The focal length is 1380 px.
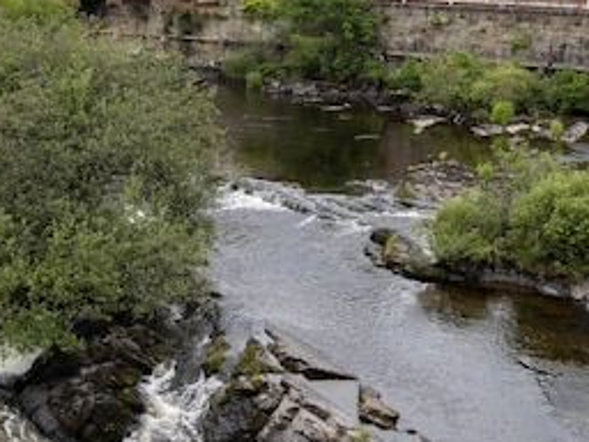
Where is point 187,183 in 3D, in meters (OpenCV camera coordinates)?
(-2.49, -0.89, 32.48)

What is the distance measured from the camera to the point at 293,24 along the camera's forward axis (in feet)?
220

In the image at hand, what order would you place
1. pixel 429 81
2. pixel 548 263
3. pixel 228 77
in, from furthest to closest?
pixel 228 77
pixel 429 81
pixel 548 263

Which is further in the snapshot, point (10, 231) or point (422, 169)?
point (422, 169)

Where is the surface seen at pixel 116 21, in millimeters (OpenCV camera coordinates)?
(-10105, -11304, 78928)

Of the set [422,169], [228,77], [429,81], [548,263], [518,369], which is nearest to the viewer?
[518,369]

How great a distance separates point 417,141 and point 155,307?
81.5ft

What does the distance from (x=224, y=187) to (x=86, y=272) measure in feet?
53.5

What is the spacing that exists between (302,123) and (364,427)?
111 feet

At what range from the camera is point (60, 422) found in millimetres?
26776

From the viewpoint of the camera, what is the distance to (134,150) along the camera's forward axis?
3152 cm

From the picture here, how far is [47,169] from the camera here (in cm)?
3038

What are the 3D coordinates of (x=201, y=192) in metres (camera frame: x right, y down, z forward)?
(-2.19, -0.68, 32.81)

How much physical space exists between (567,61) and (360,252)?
85.3 feet

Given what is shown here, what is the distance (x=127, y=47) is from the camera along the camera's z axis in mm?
45519

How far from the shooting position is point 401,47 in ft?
216

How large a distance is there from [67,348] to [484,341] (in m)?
8.90

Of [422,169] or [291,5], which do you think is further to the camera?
[291,5]

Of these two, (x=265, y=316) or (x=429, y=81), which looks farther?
(x=429, y=81)

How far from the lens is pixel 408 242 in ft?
119

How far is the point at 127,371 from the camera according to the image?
1100 inches

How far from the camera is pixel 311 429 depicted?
80.3 feet

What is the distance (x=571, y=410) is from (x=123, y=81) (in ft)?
52.1
